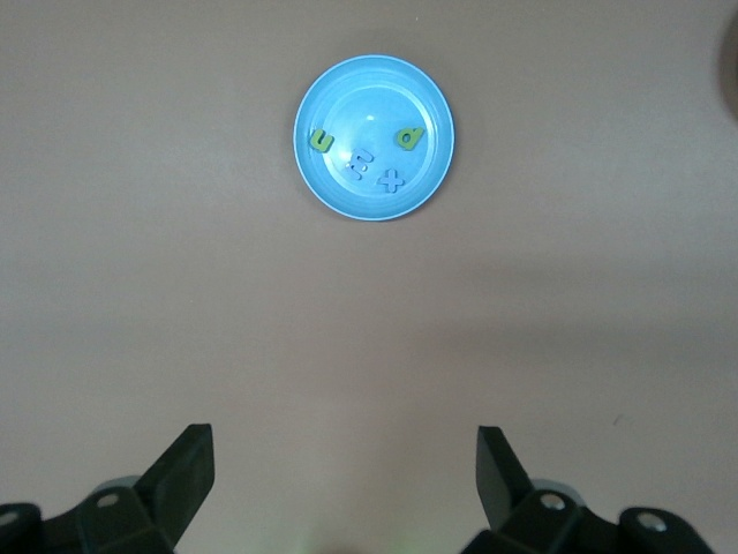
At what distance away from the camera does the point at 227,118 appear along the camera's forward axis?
57.8cm

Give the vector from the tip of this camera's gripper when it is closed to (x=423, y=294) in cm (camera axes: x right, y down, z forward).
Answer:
(7.9, -4.5, 44.0)

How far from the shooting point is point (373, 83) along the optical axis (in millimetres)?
555

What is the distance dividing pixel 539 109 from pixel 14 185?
70.3cm

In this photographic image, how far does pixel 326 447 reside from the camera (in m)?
0.644

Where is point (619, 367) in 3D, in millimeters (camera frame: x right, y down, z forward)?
(339, 118, 610)

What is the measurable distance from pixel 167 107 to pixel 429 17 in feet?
1.159

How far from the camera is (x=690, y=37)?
0.542 meters

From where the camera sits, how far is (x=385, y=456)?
25.30 inches

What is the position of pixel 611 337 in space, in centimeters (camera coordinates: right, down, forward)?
(32.5, 7.6, 60.4)

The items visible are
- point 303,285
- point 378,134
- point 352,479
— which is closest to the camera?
point 378,134

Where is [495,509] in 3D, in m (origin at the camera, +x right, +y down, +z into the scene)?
(0.035, 0.065, 0.126)

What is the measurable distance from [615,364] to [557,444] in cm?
13.9

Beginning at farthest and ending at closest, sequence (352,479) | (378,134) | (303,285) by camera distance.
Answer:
1. (352,479)
2. (303,285)
3. (378,134)

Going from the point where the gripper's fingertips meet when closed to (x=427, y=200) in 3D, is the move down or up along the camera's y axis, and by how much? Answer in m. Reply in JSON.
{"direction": "up", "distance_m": 0.169}

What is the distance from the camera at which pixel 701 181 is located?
0.567 meters

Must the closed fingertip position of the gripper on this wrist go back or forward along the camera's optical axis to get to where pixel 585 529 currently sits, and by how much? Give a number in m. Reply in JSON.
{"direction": "back", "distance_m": 0.065}

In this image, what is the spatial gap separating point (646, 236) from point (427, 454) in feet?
1.377

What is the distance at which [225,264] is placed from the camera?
608mm

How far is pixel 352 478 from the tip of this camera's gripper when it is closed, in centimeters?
53.5

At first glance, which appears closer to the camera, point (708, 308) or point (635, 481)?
point (708, 308)

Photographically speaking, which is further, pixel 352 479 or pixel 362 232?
pixel 352 479

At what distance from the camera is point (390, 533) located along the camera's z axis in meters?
0.661

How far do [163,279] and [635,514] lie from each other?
0.624m

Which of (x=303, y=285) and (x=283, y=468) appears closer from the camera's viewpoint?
(x=303, y=285)

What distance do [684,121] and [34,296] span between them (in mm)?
900

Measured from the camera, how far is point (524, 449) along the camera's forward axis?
24.92 inches
